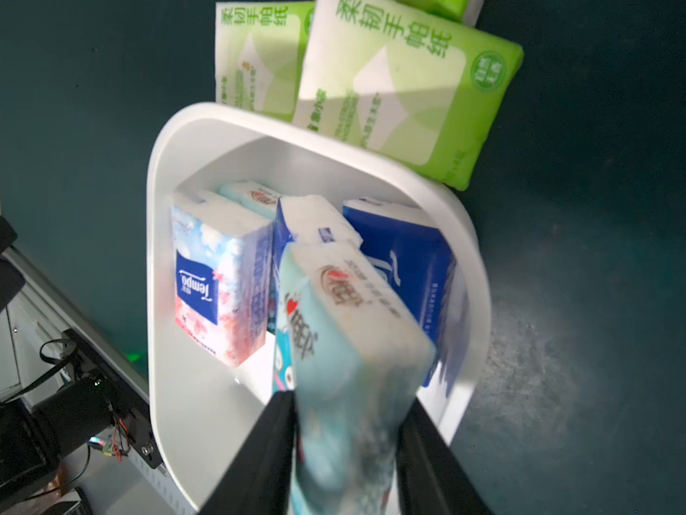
Range to the teal pack at <343, 329> (m)? Use a full sentence. -> The photo places the teal pack at <343, 329> at a depth of 0.075 m.
What's the depth of the green pack at <403, 83> in this frame (m)? Use a full sentence. -> The distance from the camera to the green pack at <403, 83> is 0.115 m.
what length is the pink pack at <218, 278>
In m, please. Use a full sentence. -> The length of the pink pack at <218, 278> is about 0.081 m.
Compare the dark blue pack at <403, 256> with the storage box at <158, 227>: which one is closer to the camera? Use a full sentence. -> Of the two, the dark blue pack at <403, 256> and the storage box at <158, 227>, the one nearest the camera is the dark blue pack.
